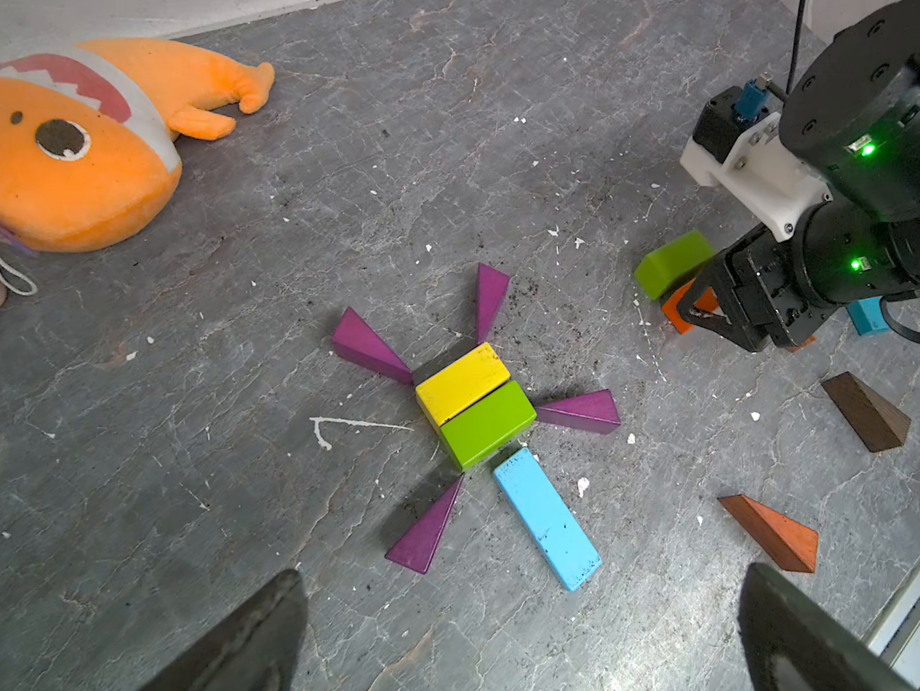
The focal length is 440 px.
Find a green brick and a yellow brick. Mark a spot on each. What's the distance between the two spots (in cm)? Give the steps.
Green brick: at (501, 416), depth ≈ 29.2 cm
Yellow brick: at (475, 375), depth ≈ 29.9 cm
Offset in the image plane ≈ 3.1 cm
Depth offset = 29.9 - 29.2 = 0.7 cm
Total distance = √(offset in the image plane² + depth offset²) = √(3.1² + 0.7²) = 3.2 cm
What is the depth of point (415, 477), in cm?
29.6
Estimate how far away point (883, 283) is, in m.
0.230
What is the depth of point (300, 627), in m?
0.094
